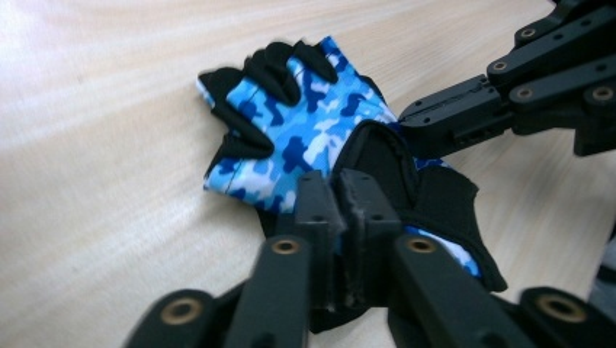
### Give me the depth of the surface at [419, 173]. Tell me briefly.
Looks like 5.1 in.

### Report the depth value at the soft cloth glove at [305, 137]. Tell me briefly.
4.5 in or so.

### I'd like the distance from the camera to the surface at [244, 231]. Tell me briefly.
About 4.5 in.

